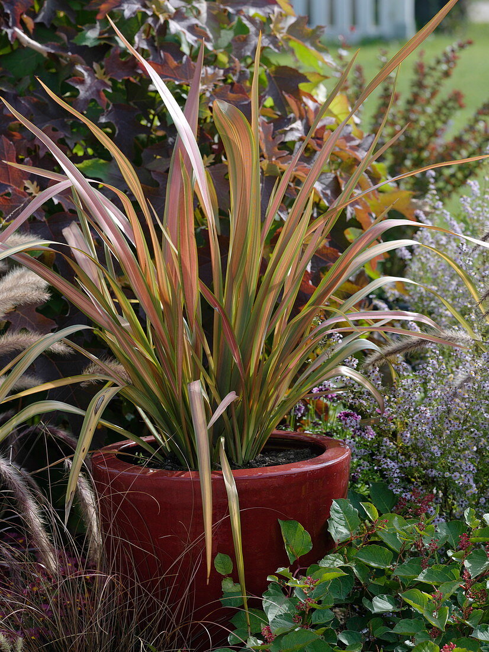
Query: For the log: distance between the red glazed planter at (177, 515) and the strap-shaped leaf at (234, 523)?
Result: 0.18 m
Query: What's your best estimate of how long the pot rim is?
Result: 0.47 m
Query: How long is the red glazed planter in actual size?
Result: 0.42 m
Query: please estimate depth for the pot rim
Result: 1.84 m
Query: Give me the depth of the red glazed planter.
Result: 1.82 m
